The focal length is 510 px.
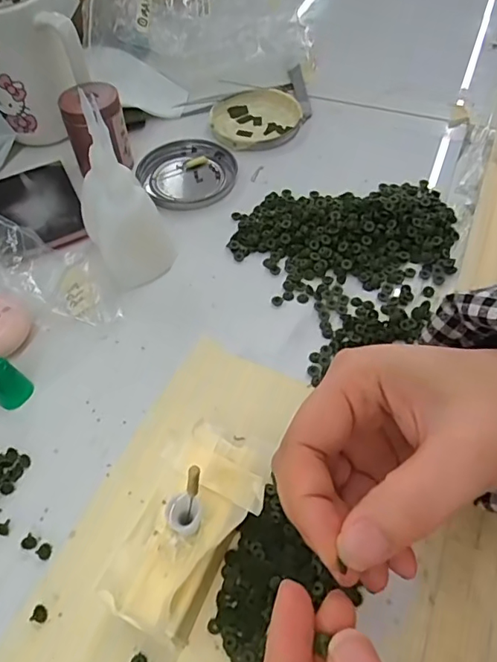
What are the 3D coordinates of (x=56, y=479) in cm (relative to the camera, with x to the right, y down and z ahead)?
(-10.0, 7.7, 26.6)

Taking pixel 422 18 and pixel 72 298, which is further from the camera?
pixel 422 18

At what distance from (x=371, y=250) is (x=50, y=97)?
0.925 ft

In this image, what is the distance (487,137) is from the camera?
0.423 metres

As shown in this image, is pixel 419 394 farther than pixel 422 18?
No

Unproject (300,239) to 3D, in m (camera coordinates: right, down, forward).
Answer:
(0.035, -0.063, 0.346)

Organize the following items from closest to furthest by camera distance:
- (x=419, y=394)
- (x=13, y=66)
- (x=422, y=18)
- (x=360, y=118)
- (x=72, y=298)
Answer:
(x=419, y=394) → (x=72, y=298) → (x=13, y=66) → (x=360, y=118) → (x=422, y=18)

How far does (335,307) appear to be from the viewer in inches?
12.77

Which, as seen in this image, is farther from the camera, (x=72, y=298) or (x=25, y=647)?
(x=72, y=298)

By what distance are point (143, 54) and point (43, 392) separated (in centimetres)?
32.9

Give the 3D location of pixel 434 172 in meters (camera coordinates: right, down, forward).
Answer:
(0.157, -0.136, 0.435)

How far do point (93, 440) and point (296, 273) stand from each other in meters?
0.164

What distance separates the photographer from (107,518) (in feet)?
0.833

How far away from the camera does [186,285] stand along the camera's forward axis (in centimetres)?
33.8

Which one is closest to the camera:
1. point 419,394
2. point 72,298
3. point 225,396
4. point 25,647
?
point 419,394

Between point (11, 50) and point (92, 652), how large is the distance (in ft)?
1.291

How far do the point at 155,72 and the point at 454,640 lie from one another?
18.72 inches

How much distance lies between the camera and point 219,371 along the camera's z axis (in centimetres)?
29.8

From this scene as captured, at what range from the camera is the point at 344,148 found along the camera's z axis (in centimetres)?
45.6

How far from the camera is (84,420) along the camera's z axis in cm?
28.4

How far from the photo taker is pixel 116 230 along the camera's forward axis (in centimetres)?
30.0

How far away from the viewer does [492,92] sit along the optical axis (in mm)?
466

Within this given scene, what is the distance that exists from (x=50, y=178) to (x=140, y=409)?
0.735 ft
